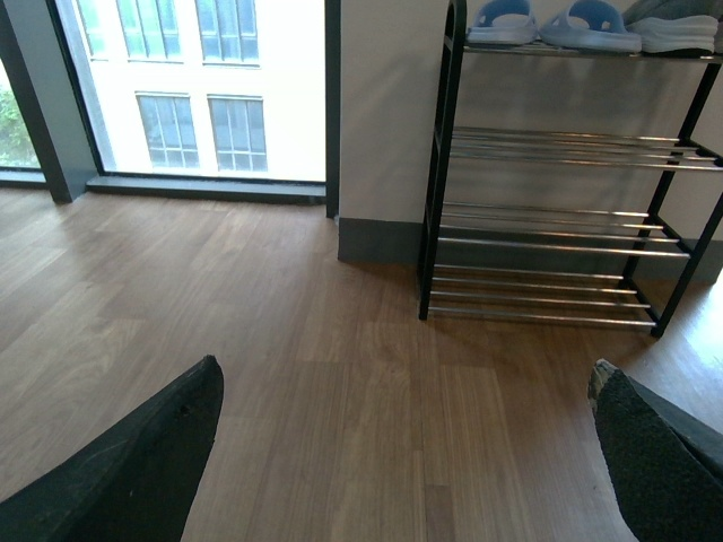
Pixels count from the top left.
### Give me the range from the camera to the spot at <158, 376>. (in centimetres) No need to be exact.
81 centimetres

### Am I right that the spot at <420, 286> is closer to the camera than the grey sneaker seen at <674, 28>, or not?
no

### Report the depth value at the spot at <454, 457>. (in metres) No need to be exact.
0.68 metres

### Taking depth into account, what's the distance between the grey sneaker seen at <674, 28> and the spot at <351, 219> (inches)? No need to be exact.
27 inches

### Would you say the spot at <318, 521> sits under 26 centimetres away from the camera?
no

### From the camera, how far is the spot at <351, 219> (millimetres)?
1080 millimetres

